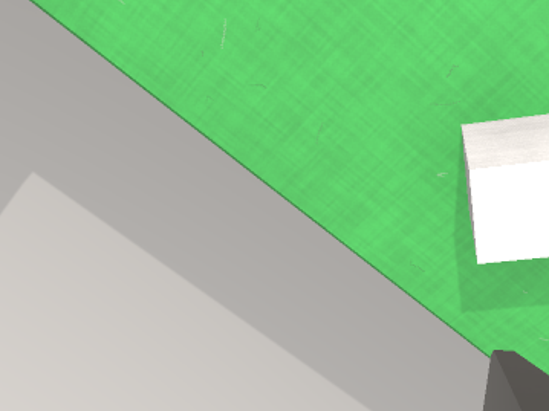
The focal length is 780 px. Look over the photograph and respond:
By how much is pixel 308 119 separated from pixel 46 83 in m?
0.455

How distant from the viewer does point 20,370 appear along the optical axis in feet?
1.528

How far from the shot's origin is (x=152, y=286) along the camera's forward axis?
23.32 inches

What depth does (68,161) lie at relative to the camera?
2.066 ft

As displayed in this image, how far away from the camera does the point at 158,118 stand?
767mm

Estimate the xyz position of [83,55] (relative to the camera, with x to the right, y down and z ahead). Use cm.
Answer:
(-18.0, -14.2, 75.5)

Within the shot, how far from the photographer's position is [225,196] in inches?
29.56

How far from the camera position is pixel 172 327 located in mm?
575

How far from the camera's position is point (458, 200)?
0.961 ft

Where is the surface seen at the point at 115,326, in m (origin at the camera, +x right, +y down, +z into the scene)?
(-0.108, 0.083, 0.540)

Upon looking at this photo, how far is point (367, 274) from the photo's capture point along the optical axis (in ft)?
2.738
